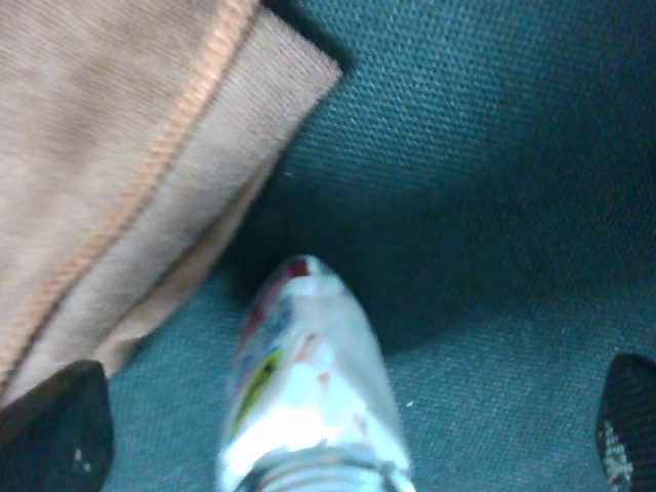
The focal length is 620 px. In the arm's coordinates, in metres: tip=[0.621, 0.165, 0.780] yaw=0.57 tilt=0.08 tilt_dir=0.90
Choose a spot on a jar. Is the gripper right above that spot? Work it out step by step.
Jar: pixel (309, 390)
Spot straight below the gripper: (350, 401)
Gap right in the image ≈ -0.007 m
Gap up in the image ≈ 0.007 m
Image right, in the arm's axes = (cos(yaw), sin(yaw)) = (cos(0.57), sin(0.57)) = (0.842, 0.540)
Image up, in the arm's axes = (-sin(yaw), cos(yaw)) = (-0.540, 0.842)
Move = gap right × image right + gap up × image up = -0.007 × (0.842, 0.540) + 0.007 × (-0.540, 0.842) = (-0.010, 0.002) m
Target = tip + move = (0.621, 0.165) + (-0.010, 0.002) = (0.611, 0.167) m
Length of the move = √((-0.010)² + 0.002²) = 0.010 m
Lined up (within 0.02 m)? 0.010 < 0.02, so yes
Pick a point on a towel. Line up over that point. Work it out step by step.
Towel: pixel (104, 154)
Spot straight below the gripper: (350, 401)
Gap right in the image ≈ -0.047 m
Gap up in the image ≈ 0.045 m
Image right, in the arm's axes = (cos(yaw), sin(yaw)) = (cos(0.57), sin(0.57)) = (0.842, 0.540)
Image up, in the arm's axes = (-sin(yaw), cos(yaw)) = (-0.540, 0.842)
Move = gap right × image right + gap up × image up = -0.047 × (0.842, 0.540) + 0.045 × (-0.540, 0.842) = (-0.064, 0.013) m
Target = tip + move = (0.621, 0.165) + (-0.064, 0.013) = (0.557, 0.178) m
Length of the move = √((-0.064)² + 0.013²) = 0.065 m
Already lined up (within 0.02 m)? 0.065 ≥ 0.02, so no
